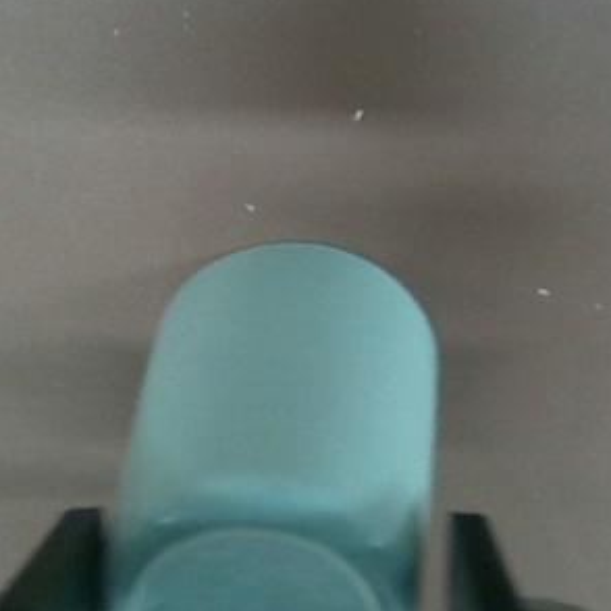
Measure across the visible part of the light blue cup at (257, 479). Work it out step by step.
Physical size ≈ 5.7 cm
Edge pixels: (128, 464), (429, 500)
Size in the image = √((429 − 128)² + (500 − 464)²) = 303 px
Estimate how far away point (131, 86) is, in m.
0.18
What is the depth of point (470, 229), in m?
0.20
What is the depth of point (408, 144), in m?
0.19
